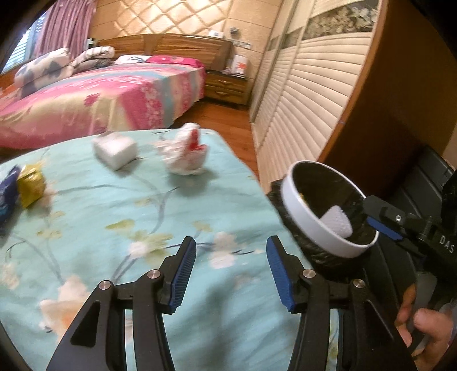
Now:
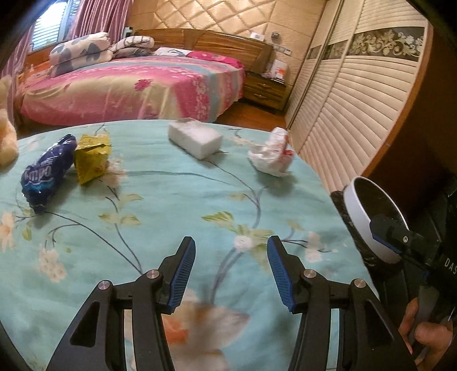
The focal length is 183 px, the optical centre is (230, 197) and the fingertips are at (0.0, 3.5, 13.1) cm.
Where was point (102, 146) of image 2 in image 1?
[35, 173]
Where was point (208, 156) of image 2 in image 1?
[123, 166]
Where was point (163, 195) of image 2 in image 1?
[80, 209]
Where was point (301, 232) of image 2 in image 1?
[208, 233]
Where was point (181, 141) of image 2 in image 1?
[101, 155]
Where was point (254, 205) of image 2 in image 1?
[157, 209]
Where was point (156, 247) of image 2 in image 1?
[69, 256]
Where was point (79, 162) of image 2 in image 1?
[22, 189]
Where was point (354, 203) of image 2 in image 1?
[290, 192]
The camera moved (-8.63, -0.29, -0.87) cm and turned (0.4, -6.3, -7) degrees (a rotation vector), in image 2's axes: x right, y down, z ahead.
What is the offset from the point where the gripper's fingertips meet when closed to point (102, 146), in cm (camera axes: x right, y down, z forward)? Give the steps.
In image 1: (35, 173)
Lens distortion: too large to triangulate
Estimated depth: about 15.6 cm
Right of the camera: about -13.9 cm
Down from the camera: about -5.5 cm
From the fingertips = (right, down, depth) - fingertips = (-13.9, -5.5, 15.6) - (0.0, 3.5, 13.1) = (-13.9, -9.0, 2.5) cm
Would the fingertips close on that exact spot? no
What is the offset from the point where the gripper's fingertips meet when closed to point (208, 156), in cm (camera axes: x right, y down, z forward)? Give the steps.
In image 1: (123, 166)
Lens distortion: too large to triangulate
Estimated depth: about 24.6 cm
Right of the camera = (x - centre x) * depth / focal length = (208 - 230) * 24.6 / 183 = -3.0 cm
Down from the camera = (y - centre y) * depth / focal length = (156 - 197) * 24.6 / 183 = -5.5 cm
From the fingertips = (right, down, depth) - fingertips = (-3.0, -5.5, 24.6) - (0.0, 3.5, 13.1) = (-3.0, -9.0, 11.5) cm
Would the fingertips close on that exact spot? no
